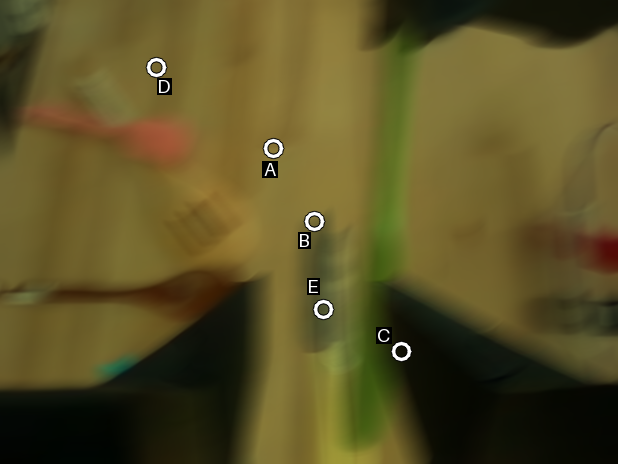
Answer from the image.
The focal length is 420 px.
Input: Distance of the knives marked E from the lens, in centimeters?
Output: approx. 31.7 centimetres
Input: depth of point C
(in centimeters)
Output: approx. 9.2 centimetres
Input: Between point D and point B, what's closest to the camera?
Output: point B
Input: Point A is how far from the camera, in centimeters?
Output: approx. 36.9 centimetres
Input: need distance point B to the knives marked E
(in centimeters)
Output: approx. 7.2 centimetres
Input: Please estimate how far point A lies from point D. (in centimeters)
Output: approx. 16.4 centimetres
